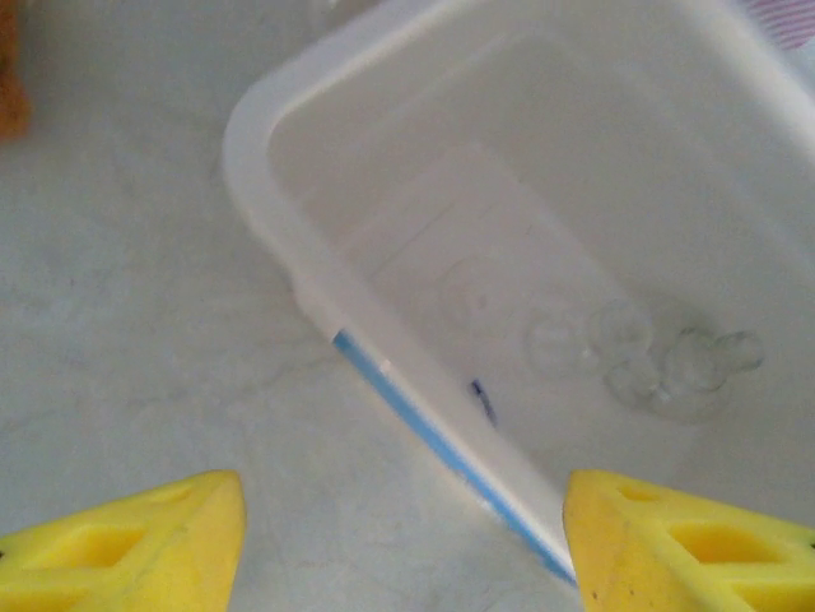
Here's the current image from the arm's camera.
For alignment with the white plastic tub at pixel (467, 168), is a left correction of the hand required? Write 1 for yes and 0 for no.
0
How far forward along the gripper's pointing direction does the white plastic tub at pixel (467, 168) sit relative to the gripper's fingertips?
Around 12.0 in.
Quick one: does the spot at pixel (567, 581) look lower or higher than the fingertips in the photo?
Lower.
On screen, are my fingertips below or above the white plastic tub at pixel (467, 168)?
Below.
